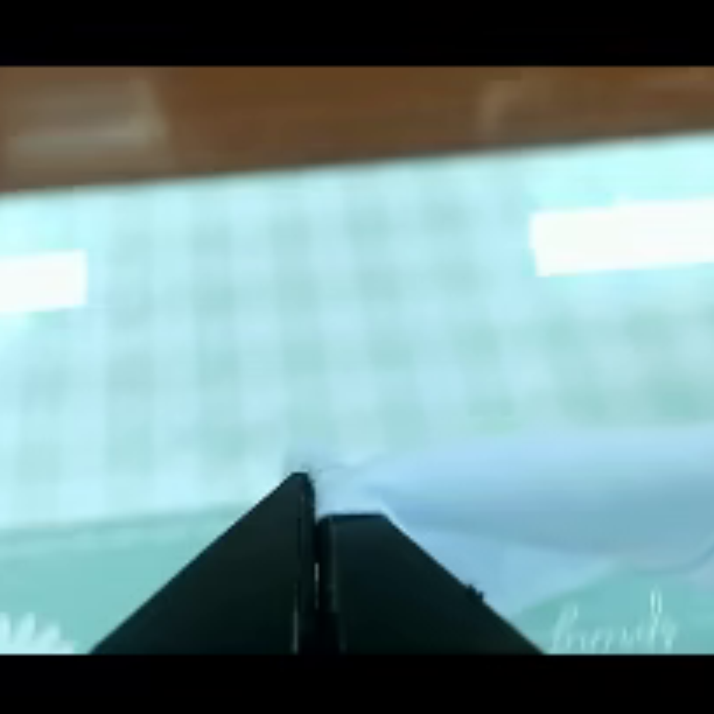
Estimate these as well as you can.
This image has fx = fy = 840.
i need the depth for the spot at (435, 92)
Roughly is fine. Spell it out.
Answer:
Eighty-seven centimetres.
the depth at the spot at (418, 330)? Roughly is fine. Spell it out.
Answer:
Seventy-six centimetres.
At what distance from the camera does the spot at (687, 180) appear? Roughly is fine. Spell it out.
Answer:
Eighty-six centimetres.
What's the distance from my viewpoint to the spot at (288, 271)? Roughly is fine. Spell it out.
Answer:
Eighty centimetres.
Is the spot at (292, 267) further away from the camera than the spot at (12, 519)? Return a boolean.
Answer:
True
Give me the range from the camera to the spot at (15, 341). Roughly is fine. Spell it out.
Answer:
Seventy-five centimetres.
Based on this photo, what's the distance between the spot at (15, 341) and the spot at (288, 271)? Roughly is fine. Spell it out.
Answer:
Twenty-six centimetres.
Measure how far the spot at (12, 519) and the spot at (292, 267) are from each other. Roughly is fine. Spell it out.
Answer:
Thirty-three centimetres.
